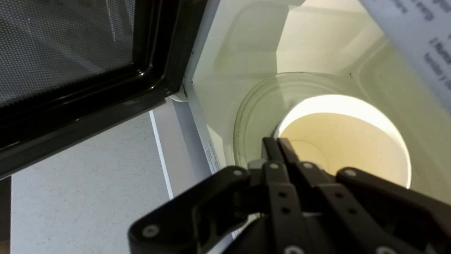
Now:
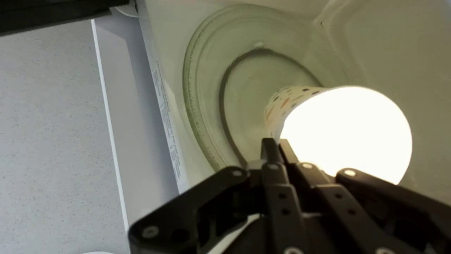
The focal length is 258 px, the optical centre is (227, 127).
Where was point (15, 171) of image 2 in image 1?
[78, 236]
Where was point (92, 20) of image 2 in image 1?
[150, 111]
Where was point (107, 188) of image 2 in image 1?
hidden
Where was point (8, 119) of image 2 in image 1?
[71, 187]
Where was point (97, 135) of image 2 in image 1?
[146, 193]
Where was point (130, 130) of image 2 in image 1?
hidden
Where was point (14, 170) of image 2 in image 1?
[77, 235]
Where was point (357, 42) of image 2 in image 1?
[390, 87]
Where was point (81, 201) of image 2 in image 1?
out of view
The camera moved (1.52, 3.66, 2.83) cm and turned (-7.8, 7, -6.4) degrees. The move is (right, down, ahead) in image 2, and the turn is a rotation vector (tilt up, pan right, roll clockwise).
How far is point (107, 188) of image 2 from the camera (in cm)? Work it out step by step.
Same point in image 1: hidden, so can't triangulate
Depth by eye ≈ 69.4 cm
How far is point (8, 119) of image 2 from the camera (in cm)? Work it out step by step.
Same point in image 1: (71, 187)
Lens distortion: small
Without the rotation = (71, 187) rotated by (7.8, -7, 6.4) degrees = (23, 134)
Shift in x = 23 - 8 = 15 px
Pixels from centre = 23 - 227 = -204 px
Depth = (focal length · move right - pixels from centre · move ahead) / shift = (258 · 1.52 - (-204) · 2.83) / 15 = (392.16 - (-577.32)) / 15 = 969.48 / 15 = 64.6 cm
